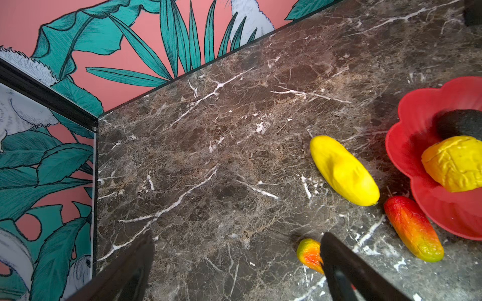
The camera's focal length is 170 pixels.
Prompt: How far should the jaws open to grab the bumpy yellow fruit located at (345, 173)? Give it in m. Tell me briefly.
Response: Around 0.052 meters across.

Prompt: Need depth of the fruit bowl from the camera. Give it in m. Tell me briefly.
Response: Depth: 0.274 meters.

